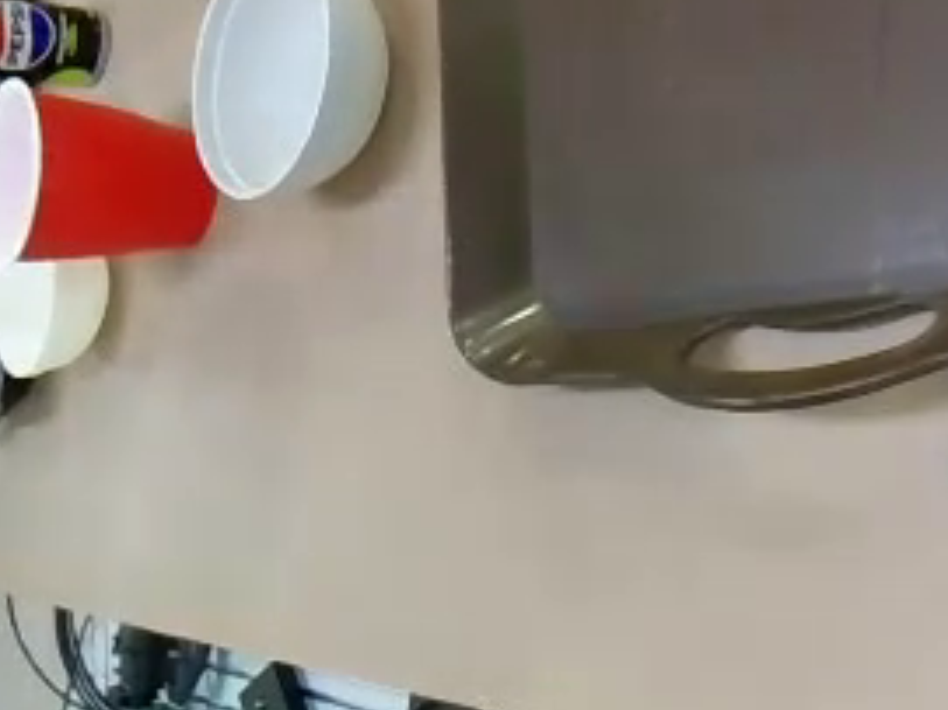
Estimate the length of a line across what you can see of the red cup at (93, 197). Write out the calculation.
True span ~ 8.2 cm
Opposite edges: (83, 98), (100, 258)
Span in the image = sqrt((100 - 83)**2 + (258 - 98)**2) = 161 px
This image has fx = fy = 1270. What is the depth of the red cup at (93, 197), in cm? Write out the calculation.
Distance from the camera = focal length * true span / span in the image = 1270 * 8.2 / 161 = 64.7 cm
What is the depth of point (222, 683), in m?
0.969
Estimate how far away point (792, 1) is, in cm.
34.3
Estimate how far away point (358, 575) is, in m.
0.560
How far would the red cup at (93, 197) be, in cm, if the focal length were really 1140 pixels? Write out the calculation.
Distance from the camera = focal length * true span / span in the image = 1140 * 8.2 / 161 = 58.1 cm
